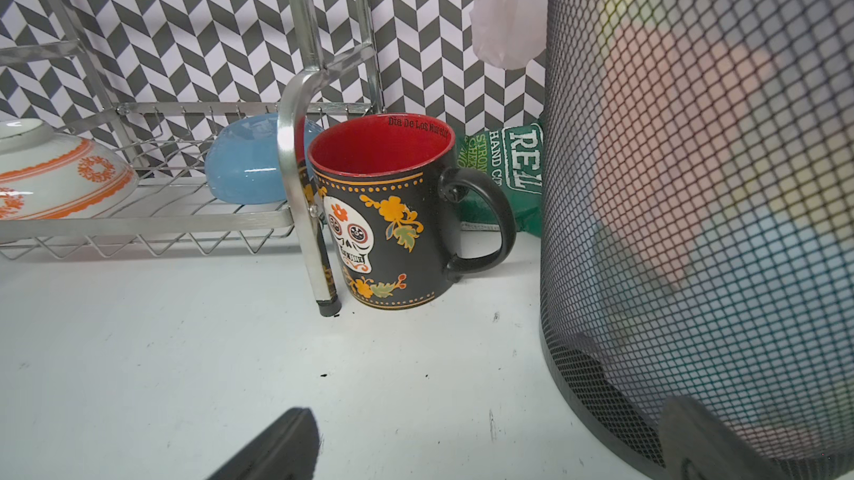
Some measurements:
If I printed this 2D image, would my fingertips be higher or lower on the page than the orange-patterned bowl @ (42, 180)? Lower.
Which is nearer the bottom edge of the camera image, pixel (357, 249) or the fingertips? The fingertips.
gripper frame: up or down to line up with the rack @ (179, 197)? Down.
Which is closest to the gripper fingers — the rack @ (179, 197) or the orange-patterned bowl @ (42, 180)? The orange-patterned bowl.
